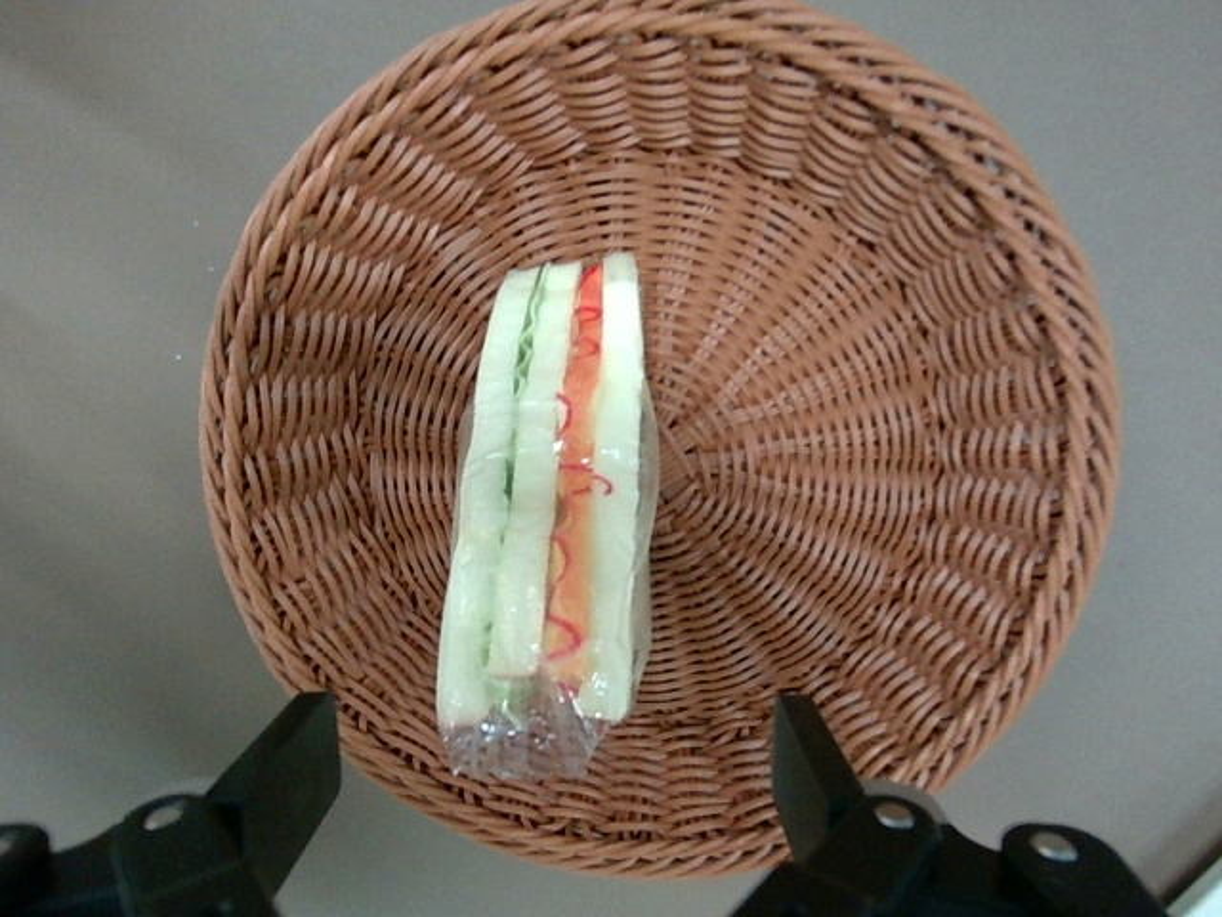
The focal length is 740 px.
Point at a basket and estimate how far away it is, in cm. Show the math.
Pixel: (881, 358)
Opposite edges: (203, 437), (1117, 437)
Span in the image = 1117 − 203 = 914 px
Real span ≈ 29.0 cm
Distance from the camera = focal length × real span / span in the image = 740 × 29.0 / 914 = 23.5 cm
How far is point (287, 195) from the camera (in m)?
0.229
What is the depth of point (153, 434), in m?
0.305
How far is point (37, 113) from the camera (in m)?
0.280
